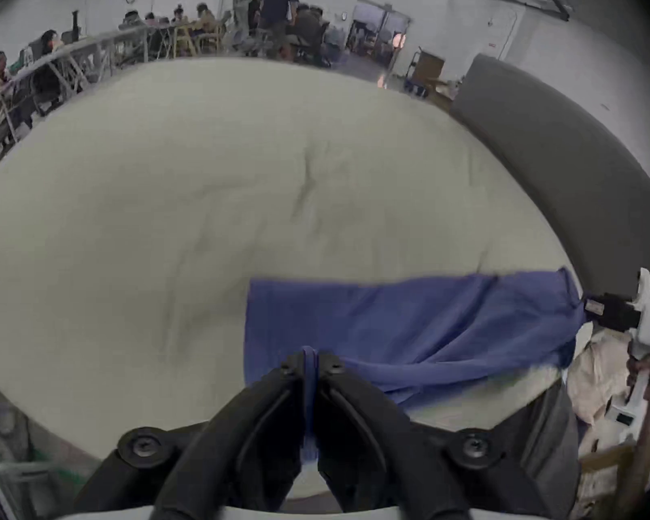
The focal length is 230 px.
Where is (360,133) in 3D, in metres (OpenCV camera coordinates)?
(0.089, -0.302, 0.496)

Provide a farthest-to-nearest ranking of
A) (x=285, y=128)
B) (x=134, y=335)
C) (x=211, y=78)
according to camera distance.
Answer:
(x=211, y=78), (x=285, y=128), (x=134, y=335)

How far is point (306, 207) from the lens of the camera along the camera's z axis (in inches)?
11.67

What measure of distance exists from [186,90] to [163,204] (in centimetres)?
52.0

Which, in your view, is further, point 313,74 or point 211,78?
point 313,74

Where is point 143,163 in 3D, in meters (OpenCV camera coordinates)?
(-0.285, -0.152, 0.267)

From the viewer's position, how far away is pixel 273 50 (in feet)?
9.227

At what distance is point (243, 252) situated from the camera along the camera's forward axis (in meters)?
0.234

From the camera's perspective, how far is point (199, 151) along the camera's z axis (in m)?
0.312

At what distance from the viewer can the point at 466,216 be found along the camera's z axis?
16.20 inches

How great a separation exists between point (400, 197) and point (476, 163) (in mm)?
573

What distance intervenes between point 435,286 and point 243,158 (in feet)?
1.097

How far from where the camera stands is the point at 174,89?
464 mm

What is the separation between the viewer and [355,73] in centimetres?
387.7

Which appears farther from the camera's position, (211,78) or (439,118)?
(439,118)

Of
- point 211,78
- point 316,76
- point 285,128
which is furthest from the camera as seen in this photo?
point 316,76

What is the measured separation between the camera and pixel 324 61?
130.73 inches

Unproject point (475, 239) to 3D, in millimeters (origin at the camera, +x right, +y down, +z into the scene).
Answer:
(284, -36, 377)

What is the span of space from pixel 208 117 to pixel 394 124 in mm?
545

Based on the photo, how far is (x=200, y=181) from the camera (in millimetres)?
275

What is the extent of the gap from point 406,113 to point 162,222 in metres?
0.945

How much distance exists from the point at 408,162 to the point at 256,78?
626 millimetres

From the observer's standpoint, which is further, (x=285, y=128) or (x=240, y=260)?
(x=285, y=128)
